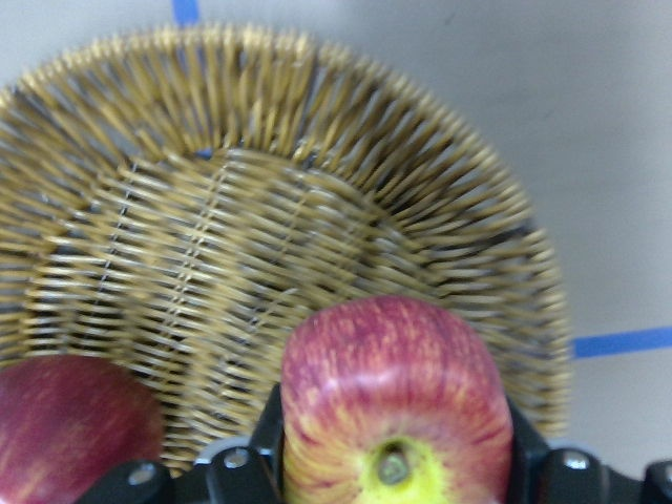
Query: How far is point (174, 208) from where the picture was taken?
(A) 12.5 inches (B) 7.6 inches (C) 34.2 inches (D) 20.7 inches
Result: B
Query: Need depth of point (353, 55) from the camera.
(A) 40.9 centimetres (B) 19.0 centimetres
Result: B
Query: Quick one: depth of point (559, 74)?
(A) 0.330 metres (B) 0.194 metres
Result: B
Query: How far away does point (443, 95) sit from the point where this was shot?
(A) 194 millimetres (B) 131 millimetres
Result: A
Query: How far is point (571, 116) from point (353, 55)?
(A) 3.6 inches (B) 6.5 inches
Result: A
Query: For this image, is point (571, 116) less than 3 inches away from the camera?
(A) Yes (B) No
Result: B
